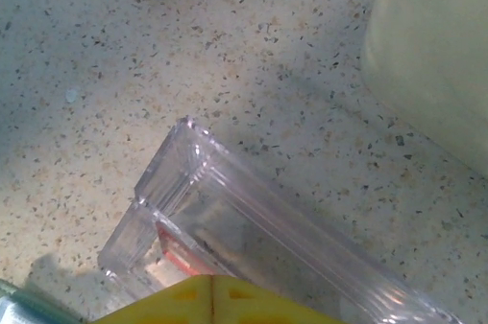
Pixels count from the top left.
If the camera pans steadily, which direction, right or left, makes the tall peach slotted block @ <447, 37> drop out of view soonest?

left

If you faced the camera, which of your ears, left or right, would be farther from the tall peach slotted block @ <447, 37>?

right

